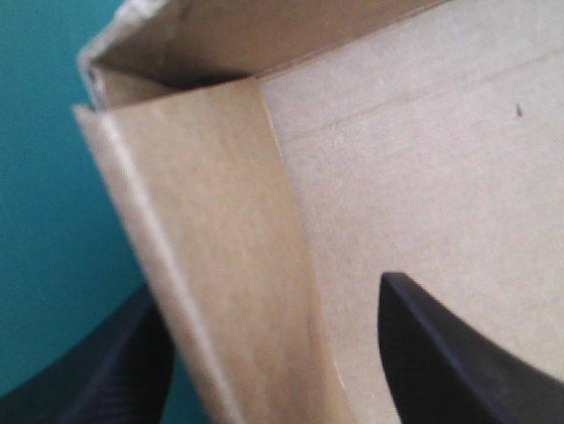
Q: Can you tell how far the surface at [500, 379] is from the camera in cm? Leave out the unit.
A: 7.5
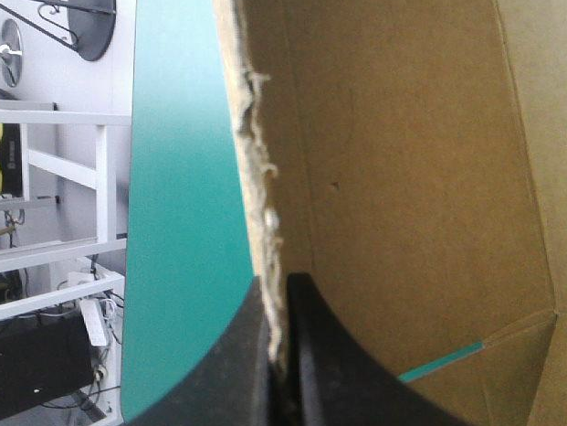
Q: Can you tell how far the surface at [241, 397] is from the camera in cm? Leave out the unit.
A: 6.8
